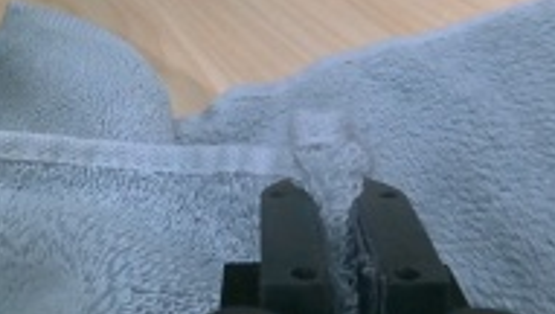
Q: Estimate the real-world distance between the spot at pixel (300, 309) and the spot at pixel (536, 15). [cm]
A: 15.8 centimeters
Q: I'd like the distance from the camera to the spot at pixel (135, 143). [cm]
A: 20.2 centimeters
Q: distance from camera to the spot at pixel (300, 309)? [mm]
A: 79 millimeters
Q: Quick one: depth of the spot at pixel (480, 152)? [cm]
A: 17.3 centimeters
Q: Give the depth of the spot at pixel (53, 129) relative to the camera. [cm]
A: 21.8 centimeters
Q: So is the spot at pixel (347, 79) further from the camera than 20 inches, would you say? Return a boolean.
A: false
